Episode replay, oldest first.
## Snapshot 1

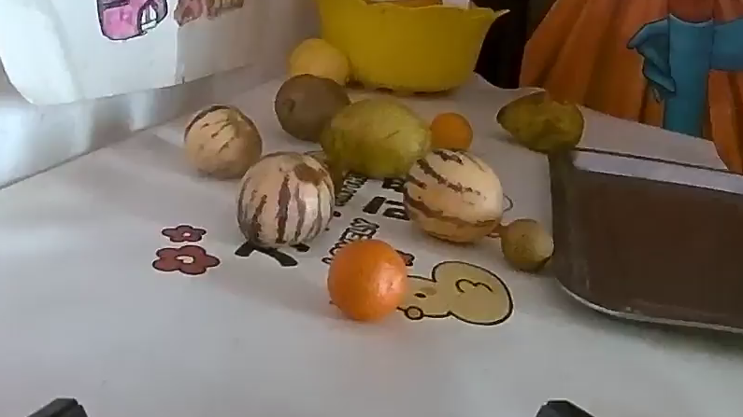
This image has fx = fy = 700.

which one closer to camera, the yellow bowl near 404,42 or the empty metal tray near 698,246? the empty metal tray
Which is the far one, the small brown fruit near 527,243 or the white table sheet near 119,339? the small brown fruit
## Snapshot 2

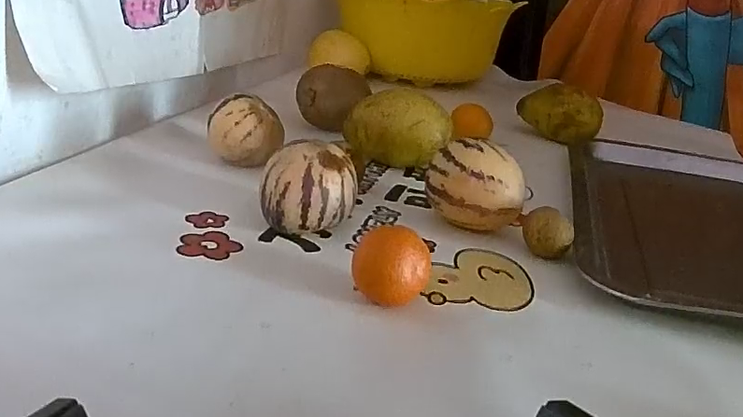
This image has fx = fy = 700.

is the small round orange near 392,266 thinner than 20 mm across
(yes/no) no
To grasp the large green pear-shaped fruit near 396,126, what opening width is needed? 73 mm
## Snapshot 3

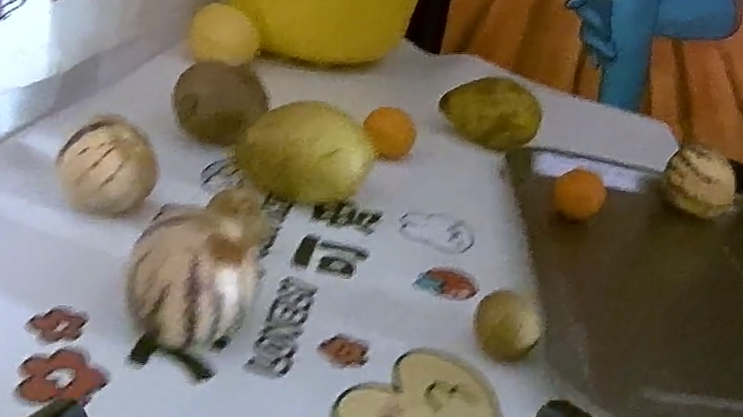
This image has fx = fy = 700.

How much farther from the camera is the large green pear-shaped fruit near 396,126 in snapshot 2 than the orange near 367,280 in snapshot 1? 162 mm
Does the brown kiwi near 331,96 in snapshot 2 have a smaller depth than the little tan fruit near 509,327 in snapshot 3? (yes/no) no
